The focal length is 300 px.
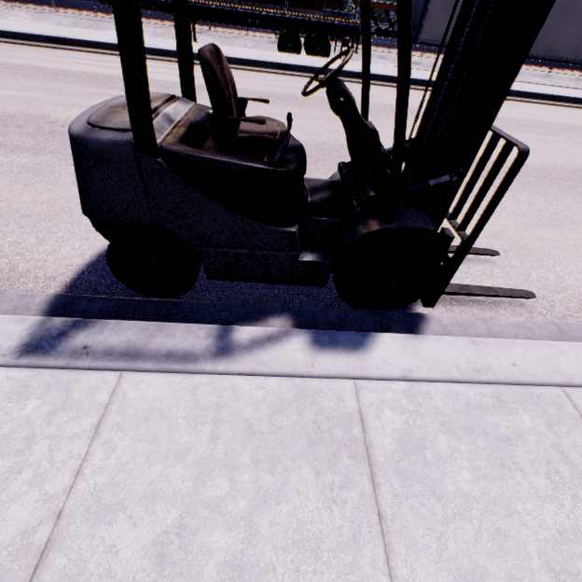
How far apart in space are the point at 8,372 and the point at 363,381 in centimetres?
185

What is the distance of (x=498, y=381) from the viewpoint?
5.73ft

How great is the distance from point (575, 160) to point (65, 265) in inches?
345

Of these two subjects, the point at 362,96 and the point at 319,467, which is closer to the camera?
the point at 319,467

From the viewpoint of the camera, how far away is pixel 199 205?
1795 mm

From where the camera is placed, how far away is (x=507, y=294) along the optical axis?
263 centimetres

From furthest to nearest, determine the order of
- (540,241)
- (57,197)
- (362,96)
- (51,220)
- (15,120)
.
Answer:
(15,120), (540,241), (57,197), (51,220), (362,96)

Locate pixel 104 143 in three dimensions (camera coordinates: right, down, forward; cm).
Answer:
(-97, -77, 154)

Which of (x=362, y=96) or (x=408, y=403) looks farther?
(x=362, y=96)

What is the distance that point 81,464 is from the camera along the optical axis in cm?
127

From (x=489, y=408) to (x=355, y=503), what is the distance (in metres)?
0.93

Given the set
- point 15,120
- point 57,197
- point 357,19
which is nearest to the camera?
point 57,197

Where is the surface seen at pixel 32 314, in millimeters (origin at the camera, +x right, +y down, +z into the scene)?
(-1750, 160, 2019)

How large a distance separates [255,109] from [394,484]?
283 inches

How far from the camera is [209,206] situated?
1.80m

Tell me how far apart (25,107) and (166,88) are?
9.99ft

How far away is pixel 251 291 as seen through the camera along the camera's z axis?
248 cm

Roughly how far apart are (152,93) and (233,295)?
158cm

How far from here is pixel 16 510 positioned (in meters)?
1.14

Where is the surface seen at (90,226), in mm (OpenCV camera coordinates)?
(-1954, -634, 2907)

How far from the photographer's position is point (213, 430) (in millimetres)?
1416

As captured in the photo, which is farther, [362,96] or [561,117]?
[561,117]

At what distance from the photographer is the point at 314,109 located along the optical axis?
7.00m
